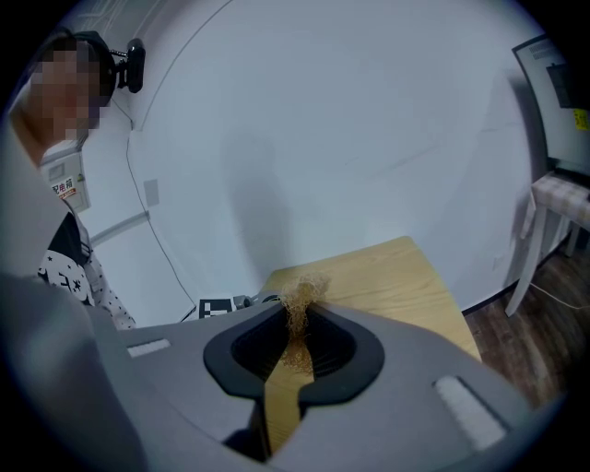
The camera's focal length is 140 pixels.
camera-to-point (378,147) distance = 0.346 m
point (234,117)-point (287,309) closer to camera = point (287,309)
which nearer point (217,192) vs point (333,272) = point (333,272)
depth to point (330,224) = 0.501 m
